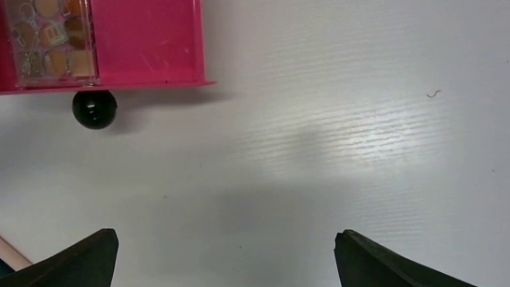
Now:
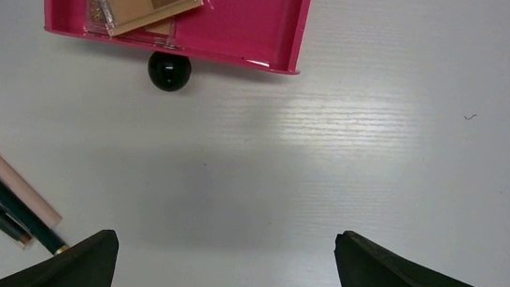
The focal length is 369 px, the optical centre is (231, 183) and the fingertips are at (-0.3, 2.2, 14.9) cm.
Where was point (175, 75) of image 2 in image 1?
[100, 112]
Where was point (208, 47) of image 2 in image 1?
[133, 79]
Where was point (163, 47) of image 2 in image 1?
[84, 86]
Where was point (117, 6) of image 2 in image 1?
[38, 57]
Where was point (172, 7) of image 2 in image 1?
[84, 48]
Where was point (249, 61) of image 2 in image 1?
[168, 83]
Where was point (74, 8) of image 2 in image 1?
[4, 72]
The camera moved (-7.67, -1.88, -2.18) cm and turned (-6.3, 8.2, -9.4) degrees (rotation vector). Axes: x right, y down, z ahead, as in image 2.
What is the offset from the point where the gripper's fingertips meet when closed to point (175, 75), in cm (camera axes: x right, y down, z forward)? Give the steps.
Match in image 1: (100, 112)
Lens distortion: small
With the camera's turn undone = (100, 112) rotated by (6.3, -8.2, 9.4) degrees = (50, 36)
Parallax in x = 50 - 175 = -125 px
Pixels from centre = 50 - 231 = -181 px
Depth = (focal length * move right - pixels from centre * move ahead) / parallax = (369 * (-7.67) - (-181) * (-2.18)) / (-125) = (-2830.23 - 394.58) / (-125) = -3224.81 / (-125) = 25.8 cm
Right of the camera = (x - centre x) * depth / focal length = (175 - 231) * 25.8 / 369 = -3.9 cm
Down from the camera = (y - centre y) * depth / focal length = (75 - 183) * 25.8 / 369 = -7.6 cm
Offset = (right, down, depth) - fingertips = (-3.9, -7.6, 25.8) - (-0.3, 2.2, 14.9) = (-3.6, -9.8, 10.9) cm
Between the fingers? no
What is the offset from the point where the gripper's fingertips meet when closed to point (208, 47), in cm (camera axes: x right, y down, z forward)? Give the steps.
Match in image 1: (133, 79)
Lens distortion: small
With the camera's turn undone = (133, 79) rotated by (6.3, -8.2, 9.4) degrees = (92, 7)
Parallax in x = 92 - 208 = -116 px
Pixels from centre = 92 - 231 = -139 px
Depth = (focal length * move right - pixels from centre * move ahead) / parallax = (369 * (-7.67) - (-139) * (-2.18)) / (-116) = (-2830.23 - 303.02) / (-116) = -3133.25 / (-116) = 27.0 cm
Right of the camera = (x - centre x) * depth / focal length = (208 - 231) * 27.0 / 369 = -1.7 cm
Down from the camera = (y - centre y) * depth / focal length = (47 - 183) * 27.0 / 369 = -10.0 cm
Offset = (right, down, depth) - fingertips = (-1.7, -10.0, 27.0) - (-0.3, 2.2, 14.9) = (-1.4, -12.2, 12.1) cm
Between the fingers? no
